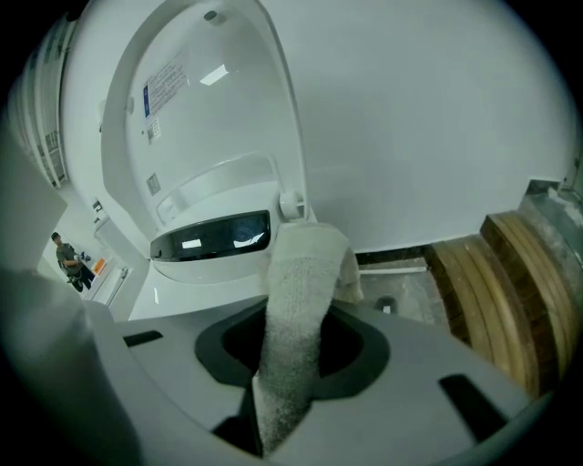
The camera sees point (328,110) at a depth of 0.25 m.
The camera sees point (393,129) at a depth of 0.24 m.
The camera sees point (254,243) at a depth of 0.14 m.
